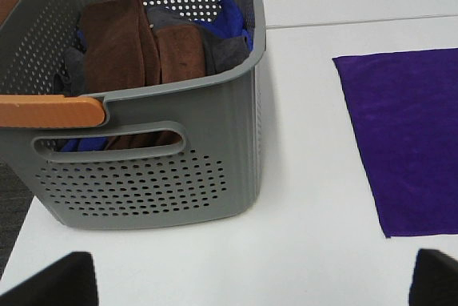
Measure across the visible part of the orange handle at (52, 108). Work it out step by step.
True span ≈ 2.6 cm
Opposite edges: (52, 94), (52, 128)
Apparent span = 128 − 94 = 34 px
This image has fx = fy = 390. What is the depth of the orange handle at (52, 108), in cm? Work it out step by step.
Depth = focal length × true span ÷ apparent span = 390 × 2.6 ÷ 34 = 29.8 cm
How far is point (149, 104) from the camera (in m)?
0.293
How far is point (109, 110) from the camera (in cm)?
29.0
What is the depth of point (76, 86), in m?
0.465
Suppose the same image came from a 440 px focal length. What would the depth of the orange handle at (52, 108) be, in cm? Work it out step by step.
Depth = focal length × true span ÷ apparent span = 440 × 2.6 ÷ 34 = 33.6 cm
